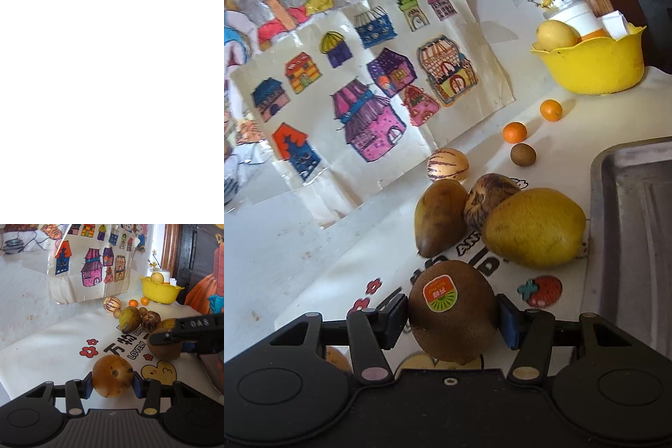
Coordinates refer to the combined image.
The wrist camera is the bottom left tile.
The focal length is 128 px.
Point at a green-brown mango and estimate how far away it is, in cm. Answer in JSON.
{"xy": [129, 319], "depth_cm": 26.6}
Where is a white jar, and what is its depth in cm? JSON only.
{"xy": [163, 274], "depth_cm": 46.4}
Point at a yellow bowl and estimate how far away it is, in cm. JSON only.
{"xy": [160, 292], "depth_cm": 48.7}
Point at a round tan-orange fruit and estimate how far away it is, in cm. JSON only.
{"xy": [113, 375], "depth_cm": 12.2}
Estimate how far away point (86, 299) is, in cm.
32.7
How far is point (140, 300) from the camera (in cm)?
53.0
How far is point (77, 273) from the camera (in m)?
0.28
